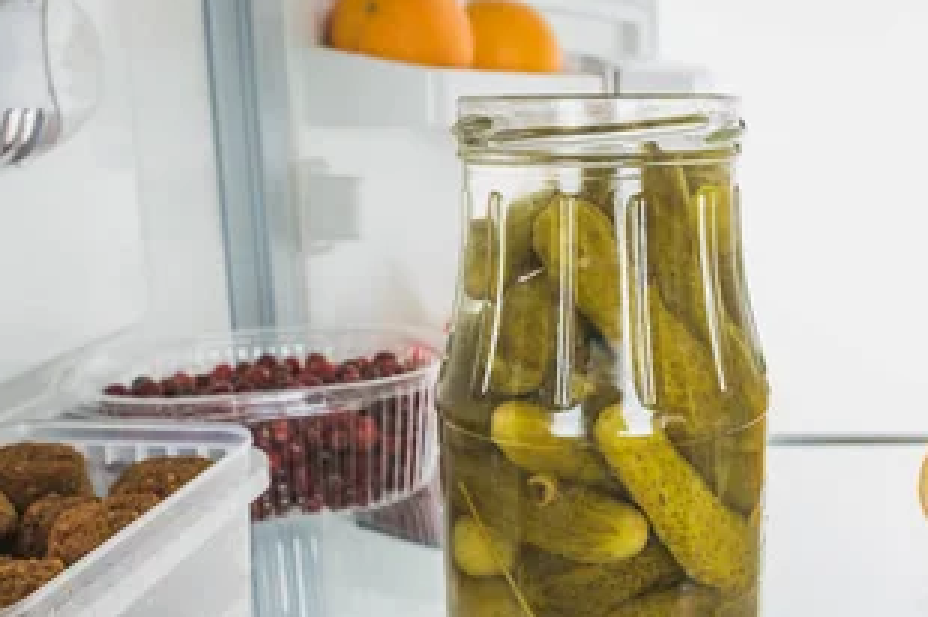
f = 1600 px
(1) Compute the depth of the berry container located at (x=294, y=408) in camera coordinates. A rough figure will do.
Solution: approx. 63 cm
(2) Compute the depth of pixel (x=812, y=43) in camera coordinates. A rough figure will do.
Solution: approx. 71 cm
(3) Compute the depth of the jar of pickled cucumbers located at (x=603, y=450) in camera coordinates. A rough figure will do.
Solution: approx. 42 cm
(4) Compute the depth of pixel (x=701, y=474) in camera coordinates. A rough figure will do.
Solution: approx. 43 cm
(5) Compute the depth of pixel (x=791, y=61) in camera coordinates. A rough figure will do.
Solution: approx. 71 cm
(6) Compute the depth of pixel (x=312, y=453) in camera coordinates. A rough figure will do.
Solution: approx. 64 cm
